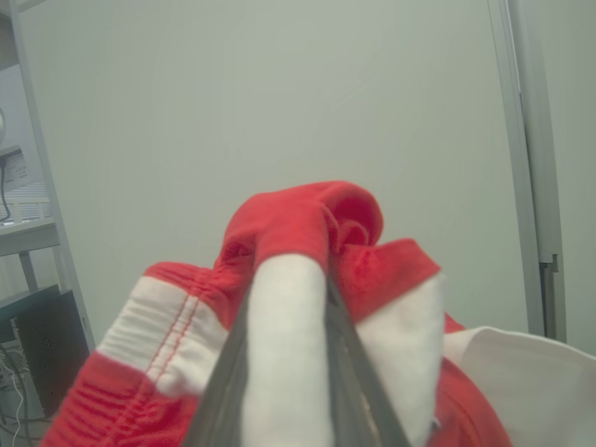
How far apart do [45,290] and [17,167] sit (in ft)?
2.465

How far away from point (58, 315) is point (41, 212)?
28.66 inches

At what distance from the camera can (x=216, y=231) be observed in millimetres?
636

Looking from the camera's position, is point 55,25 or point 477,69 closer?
point 477,69

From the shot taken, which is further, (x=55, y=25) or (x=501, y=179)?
(x=55, y=25)

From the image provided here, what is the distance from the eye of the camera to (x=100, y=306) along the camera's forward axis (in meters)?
0.706

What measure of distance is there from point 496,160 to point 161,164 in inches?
25.59

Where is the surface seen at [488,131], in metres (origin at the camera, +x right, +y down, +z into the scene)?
(0.335, -0.161, 0.536)

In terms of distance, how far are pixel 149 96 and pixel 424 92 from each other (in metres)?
0.544

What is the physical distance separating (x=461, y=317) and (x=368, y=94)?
0.453 meters

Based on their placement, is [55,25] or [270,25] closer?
[270,25]

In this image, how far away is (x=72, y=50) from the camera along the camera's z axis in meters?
0.654

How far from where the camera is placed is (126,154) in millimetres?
659

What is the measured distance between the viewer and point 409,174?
56.4 cm

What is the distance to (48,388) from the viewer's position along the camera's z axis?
3.975ft

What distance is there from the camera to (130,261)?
2.235 ft

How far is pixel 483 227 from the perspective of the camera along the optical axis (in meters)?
0.548

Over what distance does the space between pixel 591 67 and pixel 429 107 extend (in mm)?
269

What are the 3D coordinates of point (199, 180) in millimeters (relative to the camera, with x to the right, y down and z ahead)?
(-205, -90, 635)

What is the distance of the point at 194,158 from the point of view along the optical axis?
63.3cm

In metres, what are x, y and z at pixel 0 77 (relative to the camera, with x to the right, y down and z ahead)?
(-0.892, -0.438, 0.877)
